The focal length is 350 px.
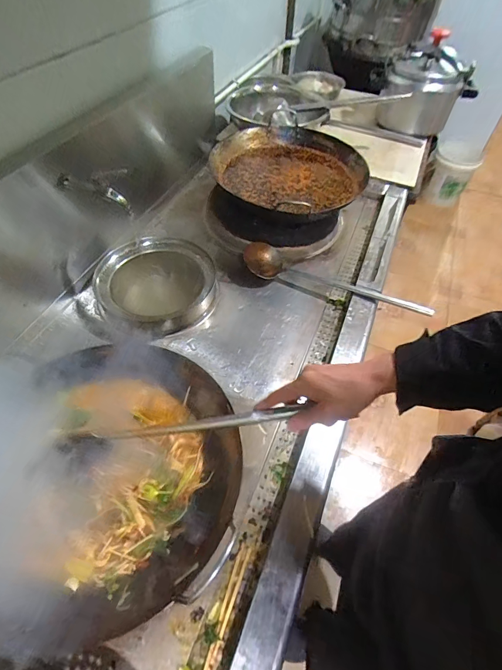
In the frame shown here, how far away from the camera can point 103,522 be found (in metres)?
0.551

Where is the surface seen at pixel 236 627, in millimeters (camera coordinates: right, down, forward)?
(-23, 453, 546)

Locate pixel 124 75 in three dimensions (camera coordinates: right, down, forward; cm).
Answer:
(-45.4, -92.5, 126.0)

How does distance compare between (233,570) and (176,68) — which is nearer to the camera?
(233,570)

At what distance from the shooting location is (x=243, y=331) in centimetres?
89.0

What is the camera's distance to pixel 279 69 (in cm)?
183.0

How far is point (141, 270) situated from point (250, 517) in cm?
66.0

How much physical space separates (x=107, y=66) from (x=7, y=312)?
98.6cm

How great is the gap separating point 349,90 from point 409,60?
0.335 meters

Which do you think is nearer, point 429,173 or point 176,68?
point 176,68

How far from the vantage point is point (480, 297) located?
6.178ft

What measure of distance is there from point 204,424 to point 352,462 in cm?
114.5

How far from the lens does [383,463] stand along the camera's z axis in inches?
56.13

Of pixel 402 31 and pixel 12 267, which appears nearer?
pixel 12 267

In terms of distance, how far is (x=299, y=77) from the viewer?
1627mm

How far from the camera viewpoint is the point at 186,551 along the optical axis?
47.7 centimetres

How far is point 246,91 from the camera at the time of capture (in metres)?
1.326

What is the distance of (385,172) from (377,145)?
288 millimetres

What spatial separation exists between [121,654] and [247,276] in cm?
81.1

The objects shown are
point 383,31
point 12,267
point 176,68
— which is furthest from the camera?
point 383,31

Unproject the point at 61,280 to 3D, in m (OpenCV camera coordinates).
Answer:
(-0.491, -0.140, 0.912)

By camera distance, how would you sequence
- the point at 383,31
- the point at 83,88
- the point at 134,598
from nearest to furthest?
1. the point at 134,598
2. the point at 83,88
3. the point at 383,31

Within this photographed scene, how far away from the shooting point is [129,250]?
955mm
